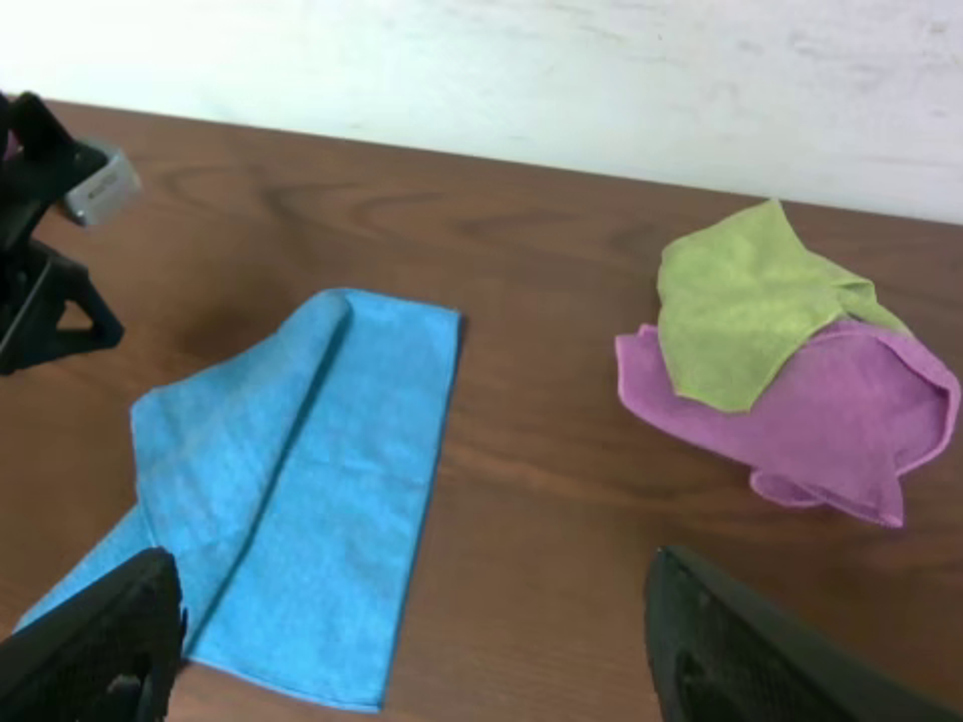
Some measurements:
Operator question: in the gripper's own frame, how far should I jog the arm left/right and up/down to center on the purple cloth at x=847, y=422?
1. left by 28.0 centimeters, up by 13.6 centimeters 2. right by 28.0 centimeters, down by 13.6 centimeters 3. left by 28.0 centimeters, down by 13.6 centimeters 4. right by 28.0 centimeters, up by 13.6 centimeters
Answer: 2. right by 28.0 centimeters, down by 13.6 centimeters
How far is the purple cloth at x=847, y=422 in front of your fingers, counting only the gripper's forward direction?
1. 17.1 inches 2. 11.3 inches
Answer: 2. 11.3 inches
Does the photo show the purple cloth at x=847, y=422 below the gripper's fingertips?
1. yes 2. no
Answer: 2. no
